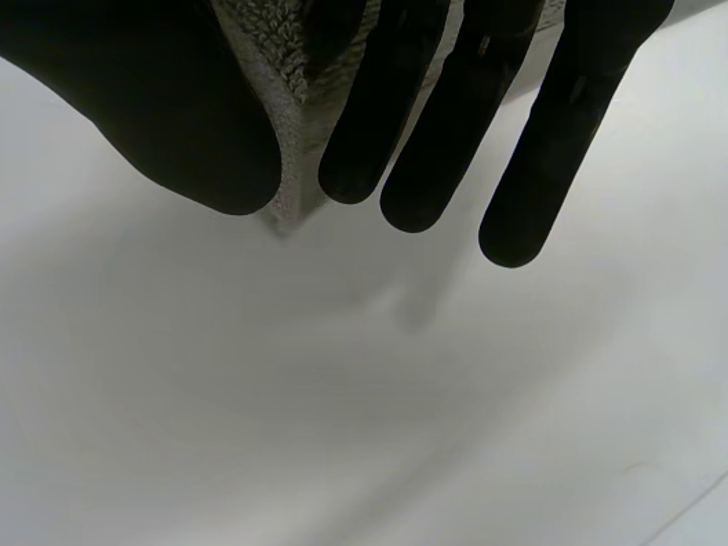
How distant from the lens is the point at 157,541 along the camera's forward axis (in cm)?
16.4

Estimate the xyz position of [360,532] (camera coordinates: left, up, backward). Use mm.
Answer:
(1, -84, -179)

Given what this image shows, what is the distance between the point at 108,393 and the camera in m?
0.169

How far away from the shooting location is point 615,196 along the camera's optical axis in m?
0.231

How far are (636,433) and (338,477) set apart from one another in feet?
0.382

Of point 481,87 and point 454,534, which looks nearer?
point 481,87

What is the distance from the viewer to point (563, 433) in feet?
0.666

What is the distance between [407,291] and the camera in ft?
0.650

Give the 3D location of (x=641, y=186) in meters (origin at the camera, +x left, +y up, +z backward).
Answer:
(-0.119, 0.037, -0.236)

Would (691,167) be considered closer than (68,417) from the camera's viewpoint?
No

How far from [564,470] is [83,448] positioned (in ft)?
0.535

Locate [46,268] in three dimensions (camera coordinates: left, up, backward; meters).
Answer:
(0.103, 0.002, -0.172)

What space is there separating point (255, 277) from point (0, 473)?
0.321 ft

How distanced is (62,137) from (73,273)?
0.049 meters

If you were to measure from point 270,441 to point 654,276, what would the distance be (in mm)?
167

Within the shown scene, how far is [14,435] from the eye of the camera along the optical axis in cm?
16.5

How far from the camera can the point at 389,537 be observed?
181mm

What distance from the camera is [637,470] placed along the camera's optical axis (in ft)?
0.687

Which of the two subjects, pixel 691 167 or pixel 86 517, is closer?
pixel 86 517

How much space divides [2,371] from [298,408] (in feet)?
0.308

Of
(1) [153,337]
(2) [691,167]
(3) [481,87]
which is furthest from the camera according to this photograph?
(2) [691,167]

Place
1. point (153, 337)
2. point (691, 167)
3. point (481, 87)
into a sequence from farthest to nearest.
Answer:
point (691, 167) > point (153, 337) > point (481, 87)

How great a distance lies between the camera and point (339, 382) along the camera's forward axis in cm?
18.5
